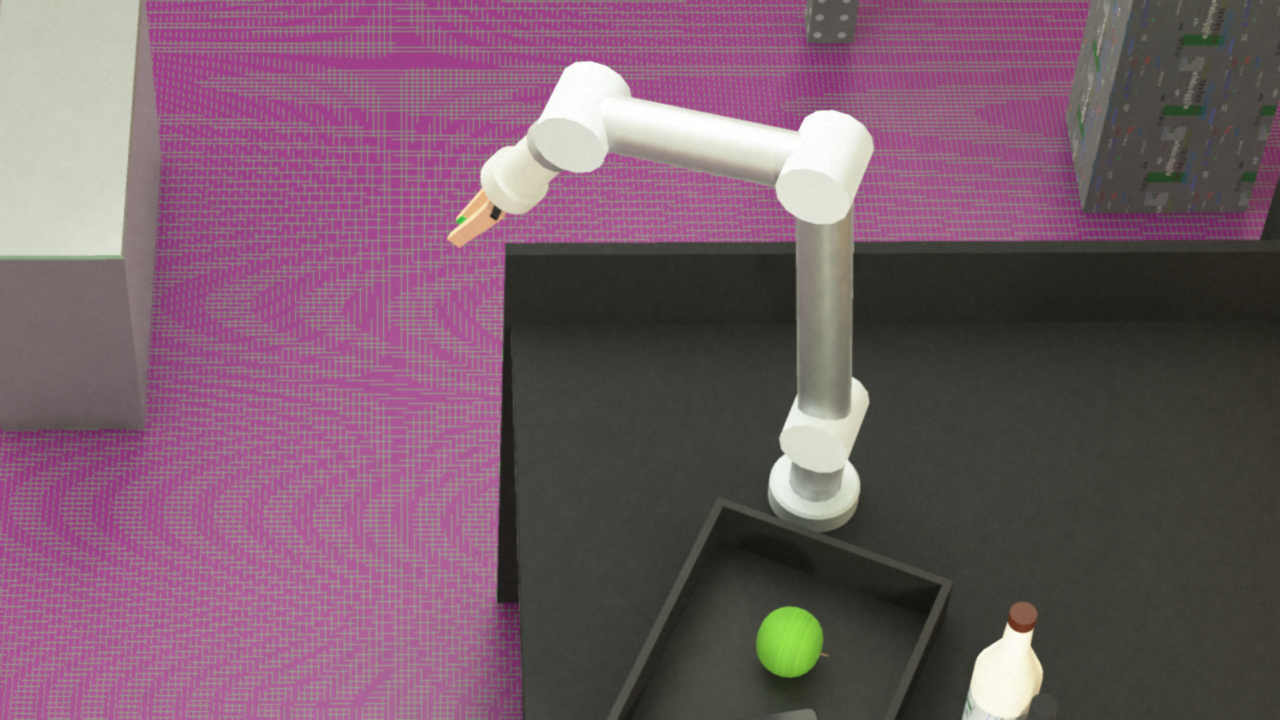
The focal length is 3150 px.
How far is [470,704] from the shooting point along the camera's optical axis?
4.410 meters

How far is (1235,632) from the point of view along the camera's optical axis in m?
3.789

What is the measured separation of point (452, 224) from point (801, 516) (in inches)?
51.55

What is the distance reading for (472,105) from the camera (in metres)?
5.136

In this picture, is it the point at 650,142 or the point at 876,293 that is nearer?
the point at 650,142

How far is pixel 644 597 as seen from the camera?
3.779 meters

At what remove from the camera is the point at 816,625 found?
12.068 ft

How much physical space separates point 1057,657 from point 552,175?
84.0 cm

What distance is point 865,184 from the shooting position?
5.069 meters

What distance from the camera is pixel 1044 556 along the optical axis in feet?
12.620

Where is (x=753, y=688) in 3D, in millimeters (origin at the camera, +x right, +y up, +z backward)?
(133, -386, -3701)

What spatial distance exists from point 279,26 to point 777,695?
6.413ft

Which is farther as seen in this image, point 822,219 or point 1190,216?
point 1190,216

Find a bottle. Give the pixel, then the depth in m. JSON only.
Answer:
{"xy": [1006, 672], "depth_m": 3.475}

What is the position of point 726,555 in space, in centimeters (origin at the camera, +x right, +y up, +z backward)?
(10.5, -23.7, -382.0)

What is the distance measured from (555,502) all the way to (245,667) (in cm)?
77.1

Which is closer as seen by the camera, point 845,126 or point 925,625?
point 845,126

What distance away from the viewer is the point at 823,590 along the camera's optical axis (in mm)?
3795
